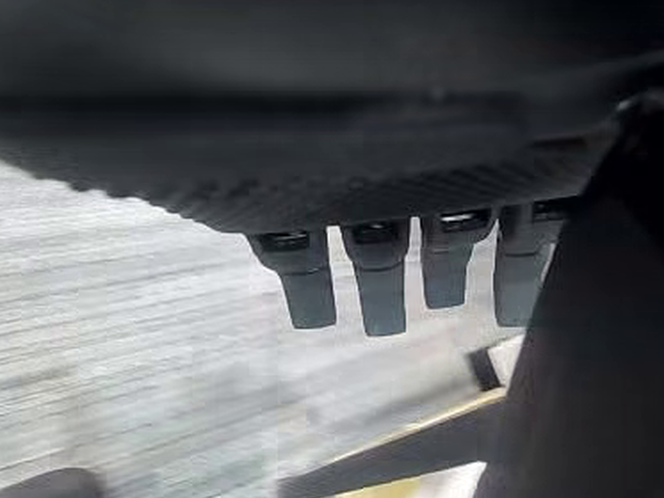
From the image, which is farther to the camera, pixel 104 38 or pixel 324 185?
pixel 324 185

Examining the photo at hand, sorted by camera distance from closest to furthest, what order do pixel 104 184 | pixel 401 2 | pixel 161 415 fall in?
pixel 401 2 → pixel 104 184 → pixel 161 415

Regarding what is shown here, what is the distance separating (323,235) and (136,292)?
0.55 meters

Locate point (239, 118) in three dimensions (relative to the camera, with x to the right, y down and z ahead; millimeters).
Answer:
(-10, -14, 61)

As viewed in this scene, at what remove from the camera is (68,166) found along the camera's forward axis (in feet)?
0.23

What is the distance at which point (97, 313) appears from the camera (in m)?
0.61

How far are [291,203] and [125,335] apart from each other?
584 millimetres

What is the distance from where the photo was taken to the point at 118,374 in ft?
1.99

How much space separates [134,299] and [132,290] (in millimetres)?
10

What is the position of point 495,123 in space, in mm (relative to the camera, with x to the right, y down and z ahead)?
(19, -14, 61)

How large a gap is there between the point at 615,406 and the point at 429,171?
3.7 cm

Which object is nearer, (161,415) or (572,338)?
(572,338)

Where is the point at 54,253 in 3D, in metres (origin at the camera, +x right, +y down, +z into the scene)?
(-0.292, 0.006, 0.612)

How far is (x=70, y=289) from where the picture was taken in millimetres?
609

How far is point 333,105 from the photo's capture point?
60mm

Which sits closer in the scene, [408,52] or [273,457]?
[408,52]

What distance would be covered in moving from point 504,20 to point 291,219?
0.05 m

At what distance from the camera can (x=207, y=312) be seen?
64.7cm

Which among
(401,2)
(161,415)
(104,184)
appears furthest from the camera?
(161,415)

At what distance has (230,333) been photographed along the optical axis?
647 millimetres

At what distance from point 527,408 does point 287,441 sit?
1.944 feet

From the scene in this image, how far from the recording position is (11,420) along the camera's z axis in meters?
0.57

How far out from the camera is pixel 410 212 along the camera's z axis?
0.294 feet
